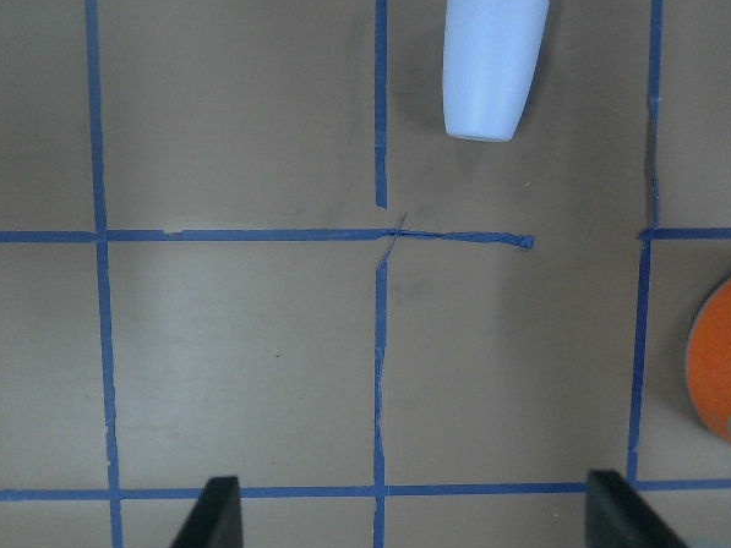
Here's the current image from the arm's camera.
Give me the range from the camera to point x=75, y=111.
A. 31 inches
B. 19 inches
B
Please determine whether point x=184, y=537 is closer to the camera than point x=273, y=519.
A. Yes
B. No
A
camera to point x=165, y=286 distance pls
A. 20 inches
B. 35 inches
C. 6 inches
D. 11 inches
A
